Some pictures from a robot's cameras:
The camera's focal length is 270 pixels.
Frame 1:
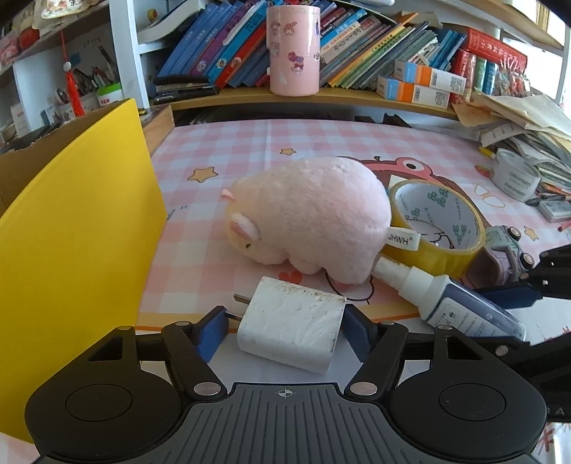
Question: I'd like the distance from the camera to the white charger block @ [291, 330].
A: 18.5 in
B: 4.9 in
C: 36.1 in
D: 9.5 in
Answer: B

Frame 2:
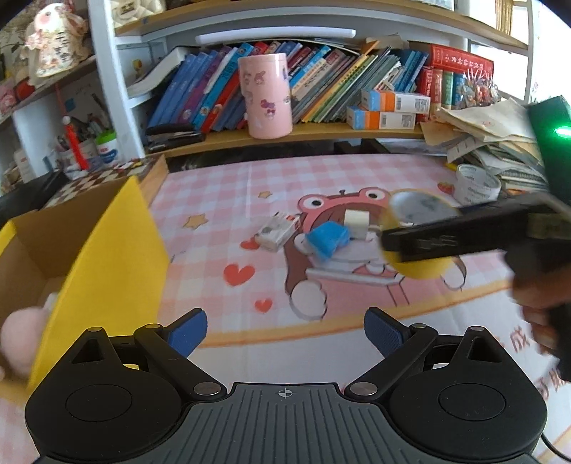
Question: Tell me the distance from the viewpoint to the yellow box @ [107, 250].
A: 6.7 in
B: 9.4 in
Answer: A

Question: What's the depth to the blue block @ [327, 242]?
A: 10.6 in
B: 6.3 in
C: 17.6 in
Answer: A

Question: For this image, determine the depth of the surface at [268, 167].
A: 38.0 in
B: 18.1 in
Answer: B

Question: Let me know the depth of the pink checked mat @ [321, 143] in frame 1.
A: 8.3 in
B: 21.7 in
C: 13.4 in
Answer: C

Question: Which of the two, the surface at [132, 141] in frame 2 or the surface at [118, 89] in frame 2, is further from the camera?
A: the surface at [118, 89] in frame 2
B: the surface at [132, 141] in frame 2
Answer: B

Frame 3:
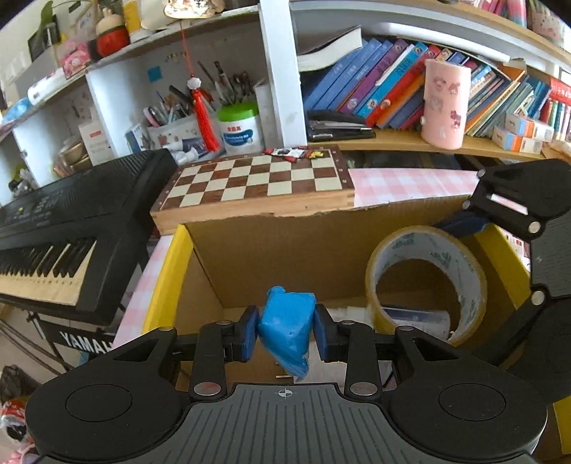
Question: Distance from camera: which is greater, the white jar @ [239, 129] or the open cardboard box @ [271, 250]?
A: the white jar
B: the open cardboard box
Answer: A

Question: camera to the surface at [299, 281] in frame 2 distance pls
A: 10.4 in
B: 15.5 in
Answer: A

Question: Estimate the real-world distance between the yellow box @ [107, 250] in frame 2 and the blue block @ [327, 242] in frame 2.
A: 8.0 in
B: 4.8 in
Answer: A

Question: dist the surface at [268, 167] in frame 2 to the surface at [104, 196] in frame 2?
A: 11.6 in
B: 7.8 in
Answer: A

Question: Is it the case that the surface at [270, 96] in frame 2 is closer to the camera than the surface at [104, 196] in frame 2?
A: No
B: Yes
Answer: A

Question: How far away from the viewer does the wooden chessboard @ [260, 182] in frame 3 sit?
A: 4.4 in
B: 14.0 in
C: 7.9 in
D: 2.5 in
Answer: B

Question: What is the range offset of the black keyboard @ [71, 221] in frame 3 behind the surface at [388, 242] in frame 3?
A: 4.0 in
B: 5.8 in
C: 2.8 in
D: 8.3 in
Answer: D

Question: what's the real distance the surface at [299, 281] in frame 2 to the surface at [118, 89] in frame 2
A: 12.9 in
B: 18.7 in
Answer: B

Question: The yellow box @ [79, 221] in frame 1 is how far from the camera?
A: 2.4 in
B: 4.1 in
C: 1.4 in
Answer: B

